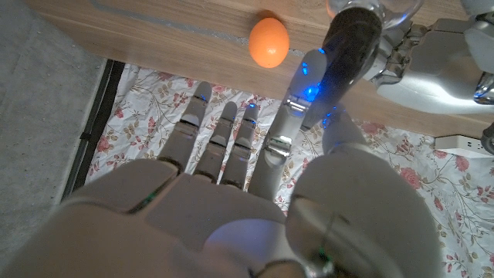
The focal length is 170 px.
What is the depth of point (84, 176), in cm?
60.4
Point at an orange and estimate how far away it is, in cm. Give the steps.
Pixel: (269, 42)
Edges: (248, 39), (289, 39)
Size in pixels = 289 − 248 = 41 px
True size ≈ 6.9 cm
Distance = focal length × true size ÷ size in pixels = 170 × 6.9 ÷ 41 = 28.6 cm
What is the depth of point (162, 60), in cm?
53.9
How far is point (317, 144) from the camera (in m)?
0.604
